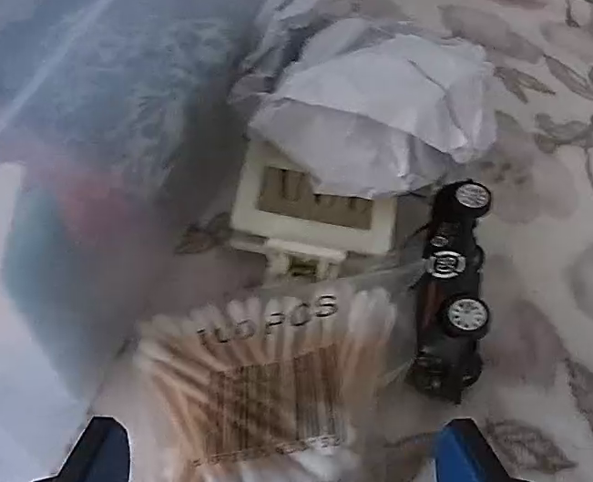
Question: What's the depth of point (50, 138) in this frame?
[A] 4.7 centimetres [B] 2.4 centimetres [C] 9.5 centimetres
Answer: C

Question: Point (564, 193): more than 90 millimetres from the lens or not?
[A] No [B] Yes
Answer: B

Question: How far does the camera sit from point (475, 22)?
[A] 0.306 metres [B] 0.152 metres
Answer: A

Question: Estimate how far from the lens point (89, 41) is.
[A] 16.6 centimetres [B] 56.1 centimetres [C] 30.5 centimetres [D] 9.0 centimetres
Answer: D

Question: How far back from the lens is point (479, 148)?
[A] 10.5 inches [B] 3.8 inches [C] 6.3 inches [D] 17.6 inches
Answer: C

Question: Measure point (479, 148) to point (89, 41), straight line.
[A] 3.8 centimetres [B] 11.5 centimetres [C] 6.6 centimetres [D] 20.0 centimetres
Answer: B

